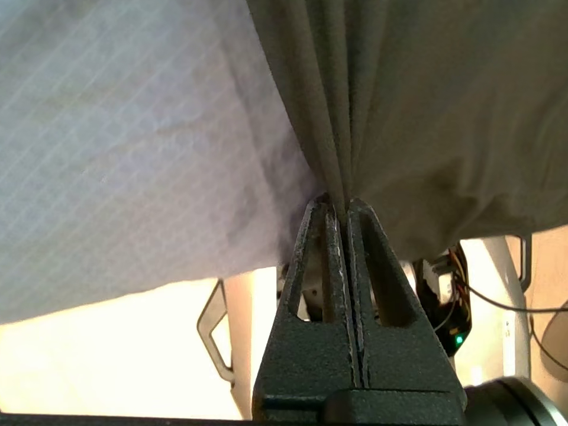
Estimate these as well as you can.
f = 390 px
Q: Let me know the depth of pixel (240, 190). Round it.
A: 19 cm
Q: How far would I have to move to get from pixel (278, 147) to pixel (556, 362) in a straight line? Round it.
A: 111 cm
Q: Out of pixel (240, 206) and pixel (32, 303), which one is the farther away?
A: pixel (32, 303)
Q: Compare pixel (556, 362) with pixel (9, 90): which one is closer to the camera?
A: pixel (9, 90)
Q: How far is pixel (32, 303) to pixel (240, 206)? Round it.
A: 13 cm
